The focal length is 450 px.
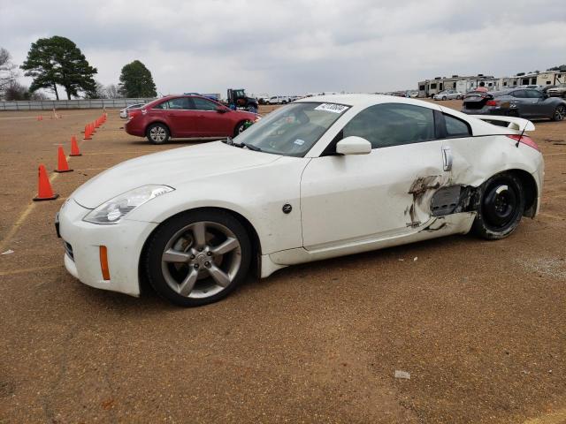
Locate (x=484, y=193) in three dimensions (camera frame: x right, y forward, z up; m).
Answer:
(1.88, 4.19, 0.17)

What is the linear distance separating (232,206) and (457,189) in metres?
2.10

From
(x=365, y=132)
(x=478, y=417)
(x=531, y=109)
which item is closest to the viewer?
(x=478, y=417)

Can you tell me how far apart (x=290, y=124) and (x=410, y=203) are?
1249 mm

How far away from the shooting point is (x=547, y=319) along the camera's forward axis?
2.96 meters

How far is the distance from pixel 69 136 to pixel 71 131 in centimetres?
358

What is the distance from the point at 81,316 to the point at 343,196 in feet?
6.78

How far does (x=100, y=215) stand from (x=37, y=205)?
3.87 meters

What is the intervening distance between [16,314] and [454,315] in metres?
3.02

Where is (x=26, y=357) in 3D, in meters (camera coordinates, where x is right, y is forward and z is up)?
(-1.50, 2.63, -0.85)

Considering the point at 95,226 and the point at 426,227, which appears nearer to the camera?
the point at 95,226

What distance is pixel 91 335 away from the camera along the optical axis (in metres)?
2.86

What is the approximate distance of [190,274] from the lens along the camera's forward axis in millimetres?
3125

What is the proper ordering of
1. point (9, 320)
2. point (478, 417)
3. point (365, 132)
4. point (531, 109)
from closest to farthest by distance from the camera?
1. point (478, 417)
2. point (9, 320)
3. point (365, 132)
4. point (531, 109)

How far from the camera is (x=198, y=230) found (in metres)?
3.09

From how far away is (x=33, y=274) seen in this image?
12.5 ft

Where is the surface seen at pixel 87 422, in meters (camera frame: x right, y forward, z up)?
(-0.92, 2.12, -0.99)

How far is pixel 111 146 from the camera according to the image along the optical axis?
13836 millimetres

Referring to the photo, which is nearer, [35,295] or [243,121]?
[35,295]

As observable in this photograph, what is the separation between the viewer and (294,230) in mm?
3361

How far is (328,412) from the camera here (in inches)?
85.6

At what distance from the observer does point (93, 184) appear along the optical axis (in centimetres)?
353

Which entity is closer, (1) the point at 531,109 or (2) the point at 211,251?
(2) the point at 211,251
